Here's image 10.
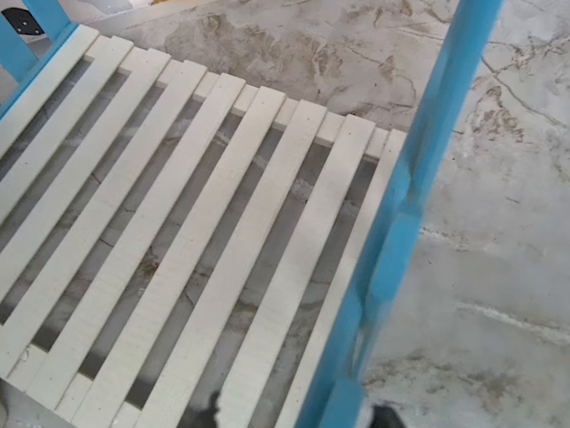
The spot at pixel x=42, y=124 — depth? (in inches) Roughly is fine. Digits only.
12
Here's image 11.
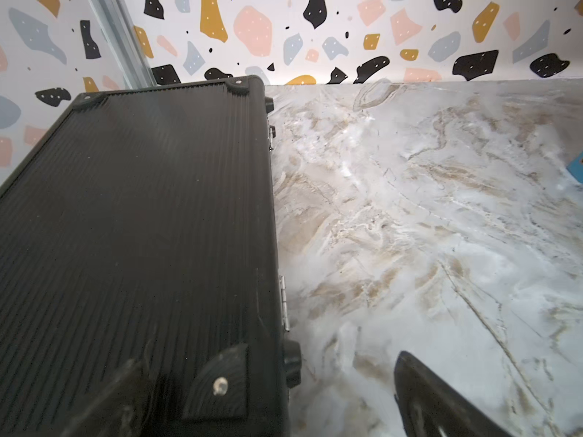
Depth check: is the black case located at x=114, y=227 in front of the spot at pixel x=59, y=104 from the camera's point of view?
yes
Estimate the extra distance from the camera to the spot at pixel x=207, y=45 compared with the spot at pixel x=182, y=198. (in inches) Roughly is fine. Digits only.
8
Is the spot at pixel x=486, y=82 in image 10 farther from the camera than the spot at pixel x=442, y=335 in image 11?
yes
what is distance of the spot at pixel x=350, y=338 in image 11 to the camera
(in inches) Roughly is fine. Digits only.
6
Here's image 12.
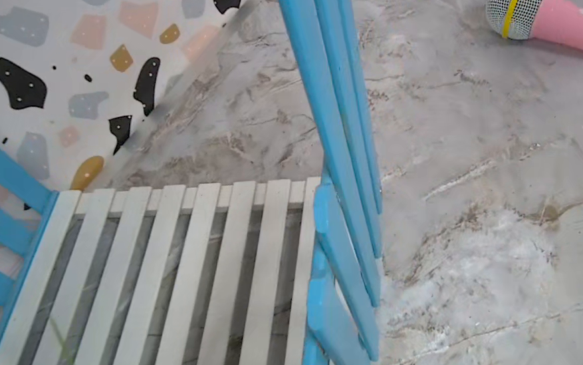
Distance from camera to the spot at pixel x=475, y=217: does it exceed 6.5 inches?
yes
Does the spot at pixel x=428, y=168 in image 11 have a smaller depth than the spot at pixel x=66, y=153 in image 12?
yes
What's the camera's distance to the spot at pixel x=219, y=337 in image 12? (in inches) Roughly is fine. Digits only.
13
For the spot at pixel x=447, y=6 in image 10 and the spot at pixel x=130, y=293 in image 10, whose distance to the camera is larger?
spot at pixel x=447, y=6 in image 10
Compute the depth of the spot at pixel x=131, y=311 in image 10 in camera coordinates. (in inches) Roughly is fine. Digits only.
10
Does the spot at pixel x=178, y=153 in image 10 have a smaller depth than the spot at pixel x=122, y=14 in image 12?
yes
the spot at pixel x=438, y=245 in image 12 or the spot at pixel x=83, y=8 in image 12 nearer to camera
spot at pixel x=438, y=245 in image 12
